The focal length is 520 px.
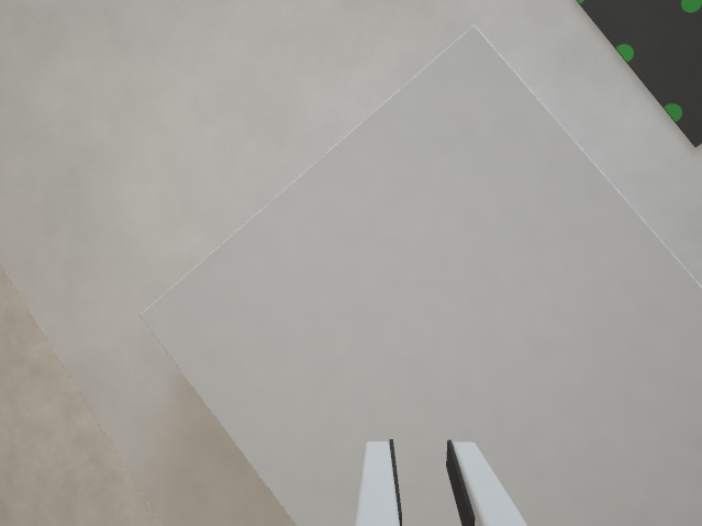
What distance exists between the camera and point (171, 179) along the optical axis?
0.311 metres

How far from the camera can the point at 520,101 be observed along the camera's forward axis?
0.662 ft

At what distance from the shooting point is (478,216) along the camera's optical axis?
206 millimetres

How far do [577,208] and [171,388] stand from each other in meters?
0.247

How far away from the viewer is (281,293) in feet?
0.722

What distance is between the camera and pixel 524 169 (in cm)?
20.2

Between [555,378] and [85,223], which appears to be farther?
[85,223]

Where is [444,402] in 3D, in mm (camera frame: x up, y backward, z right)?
(-57, -210, 38)

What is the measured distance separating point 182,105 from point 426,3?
15.2 centimetres

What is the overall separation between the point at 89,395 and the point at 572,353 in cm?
28.3

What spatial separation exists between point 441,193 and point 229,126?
0.153 m

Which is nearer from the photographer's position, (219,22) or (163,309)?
(163,309)

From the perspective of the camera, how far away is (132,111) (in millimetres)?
314

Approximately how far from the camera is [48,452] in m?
1.254

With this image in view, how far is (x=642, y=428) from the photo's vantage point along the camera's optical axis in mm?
198

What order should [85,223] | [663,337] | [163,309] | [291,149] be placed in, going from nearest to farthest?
1. [663,337]
2. [163,309]
3. [291,149]
4. [85,223]

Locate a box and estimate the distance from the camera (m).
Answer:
(453,319), 0.208 m

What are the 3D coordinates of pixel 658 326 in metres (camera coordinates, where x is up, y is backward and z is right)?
(-0.024, -0.196, 0.116)
